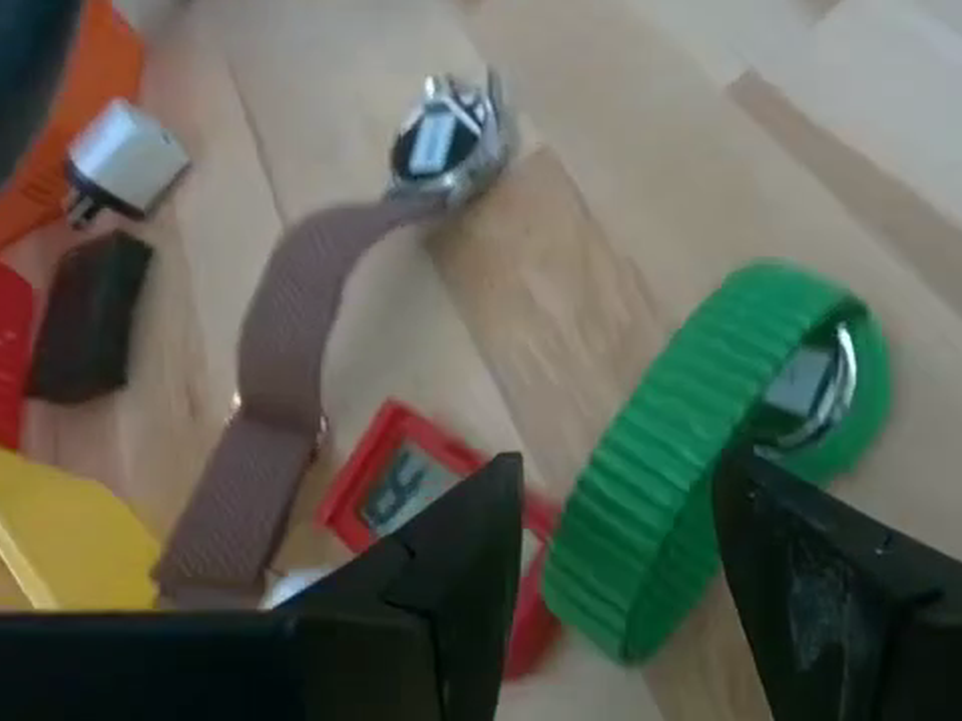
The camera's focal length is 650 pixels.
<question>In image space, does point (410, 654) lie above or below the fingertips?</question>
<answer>Below</answer>
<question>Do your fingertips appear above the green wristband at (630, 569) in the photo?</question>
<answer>Yes</answer>
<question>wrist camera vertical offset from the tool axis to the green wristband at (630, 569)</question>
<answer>Down: 0.9 cm</answer>
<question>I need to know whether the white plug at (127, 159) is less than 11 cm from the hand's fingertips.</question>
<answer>No</answer>
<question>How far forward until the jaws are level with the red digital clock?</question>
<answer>~4.2 cm</answer>
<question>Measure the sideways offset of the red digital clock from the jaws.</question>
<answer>Left: 4.7 cm</answer>
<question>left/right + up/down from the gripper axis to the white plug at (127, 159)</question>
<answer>Left: 18.0 cm / up: 4.6 cm</answer>
